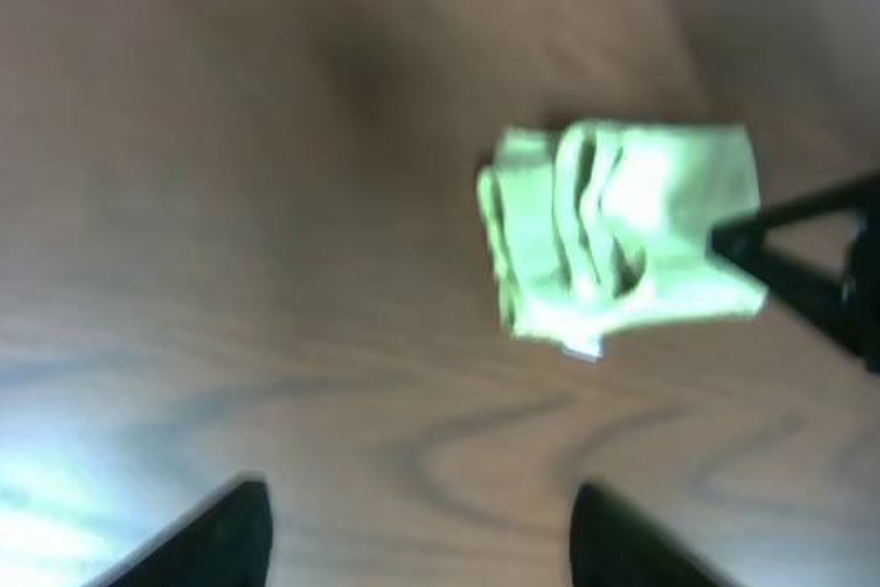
Input: Tell me if the tool tip is pointed at the cloth at (606, 195) with no more than 5 cm of miss. Write 1 for yes and 0 for no.
Output: 0
Input: How much approach distance remains between the fingertips and the cloth at (606, 195)?
Output: 22.5 cm
